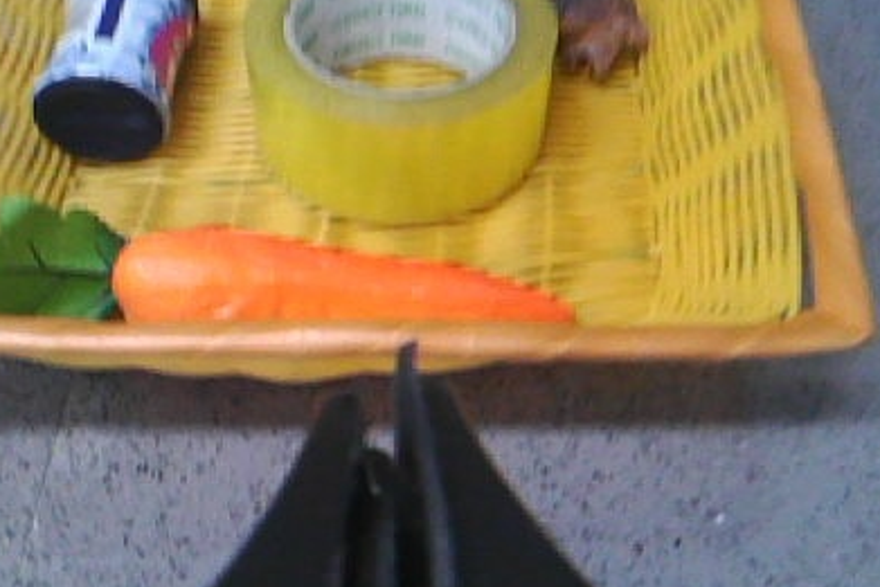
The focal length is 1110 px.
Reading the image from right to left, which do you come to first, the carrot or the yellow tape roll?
the yellow tape roll
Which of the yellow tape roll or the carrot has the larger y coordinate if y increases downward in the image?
the carrot
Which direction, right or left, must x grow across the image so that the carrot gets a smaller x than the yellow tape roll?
right
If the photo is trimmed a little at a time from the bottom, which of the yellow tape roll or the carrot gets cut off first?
the carrot
